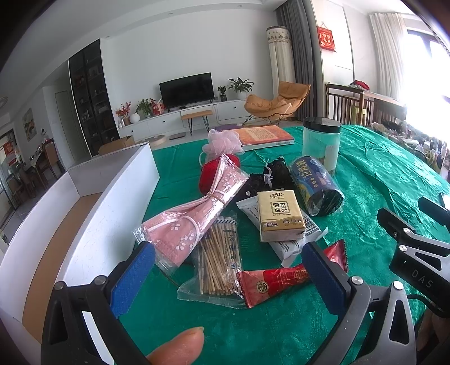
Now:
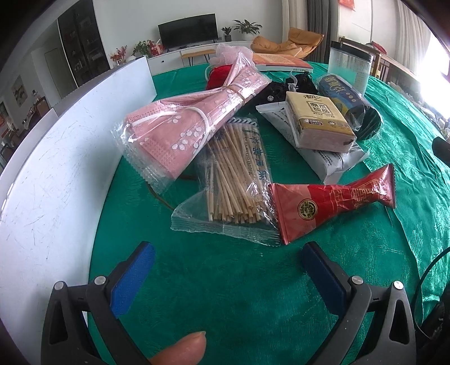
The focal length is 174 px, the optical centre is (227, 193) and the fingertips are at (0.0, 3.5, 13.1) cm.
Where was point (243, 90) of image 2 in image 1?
[224, 196]
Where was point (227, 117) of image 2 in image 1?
[212, 221]
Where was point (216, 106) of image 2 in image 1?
[204, 215]
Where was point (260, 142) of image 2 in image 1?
[236, 239]
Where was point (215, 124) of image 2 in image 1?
[203, 229]
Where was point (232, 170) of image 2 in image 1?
[215, 261]
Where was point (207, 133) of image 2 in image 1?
[198, 237]
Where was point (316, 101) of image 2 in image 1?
[279, 199]
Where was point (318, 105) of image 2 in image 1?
[279, 205]
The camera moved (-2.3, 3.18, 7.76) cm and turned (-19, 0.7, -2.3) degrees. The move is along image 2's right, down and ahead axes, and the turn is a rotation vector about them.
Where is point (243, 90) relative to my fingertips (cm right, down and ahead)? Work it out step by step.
Match in image 1: (224, 196)
Lens distortion: too large to triangulate
Estimated depth: about 16.3 cm
Right of the camera: about 1.7 cm
Down from the camera: about -11.1 cm
Offset = (right, down, depth) - fingertips = (1.7, -11.1, 16.3) - (0.0, 3.5, 13.1) = (1.7, -14.6, 3.2) cm
Between the fingers? no
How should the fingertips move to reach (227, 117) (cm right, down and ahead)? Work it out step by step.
Match in image 1: (212, 221)
Lens distortion: too large to triangulate
Estimated depth: about 15.4 cm
Right of the camera: about 0.0 cm
Down from the camera: about -7.3 cm
Offset = (right, down, depth) - fingertips = (0.0, -7.3, 15.4) - (0.0, 3.5, 13.1) = (0.0, -10.8, 2.3) cm
Between the fingers? no
